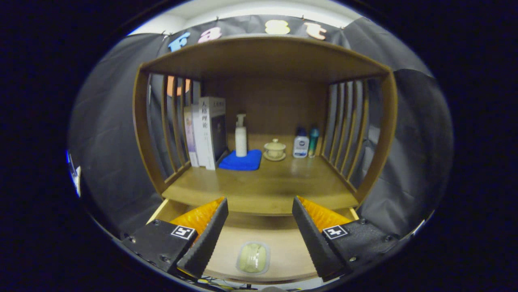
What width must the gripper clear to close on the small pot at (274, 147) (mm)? 75 millimetres.
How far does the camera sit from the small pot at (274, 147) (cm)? 49.3 centimetres.
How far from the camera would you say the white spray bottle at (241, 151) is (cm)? 51.9 centimetres.
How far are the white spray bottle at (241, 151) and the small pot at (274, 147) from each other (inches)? 5.1 inches.
